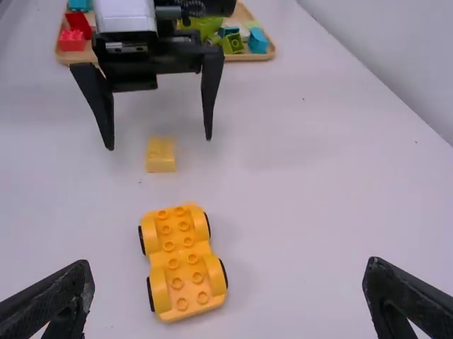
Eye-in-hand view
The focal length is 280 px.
Operator: If someone viewed this photo upside down, would the yellow vehicle look lower than the block at (161, 162) to them?
Robot: no
Operator: In a coordinate system for this image where y increases upward, would the yellow vehicle get a lower y value than the block at (161, 162)?
Robot: yes
